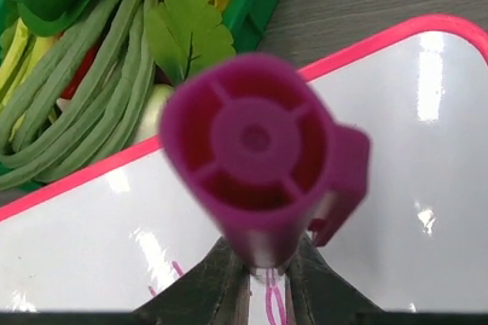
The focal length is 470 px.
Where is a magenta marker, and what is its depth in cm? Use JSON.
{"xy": [251, 139], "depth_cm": 6.4}
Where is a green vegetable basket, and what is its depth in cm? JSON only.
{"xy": [248, 12], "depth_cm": 33.9}
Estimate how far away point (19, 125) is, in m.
0.323
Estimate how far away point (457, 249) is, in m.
0.185
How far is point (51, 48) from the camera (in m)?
0.310
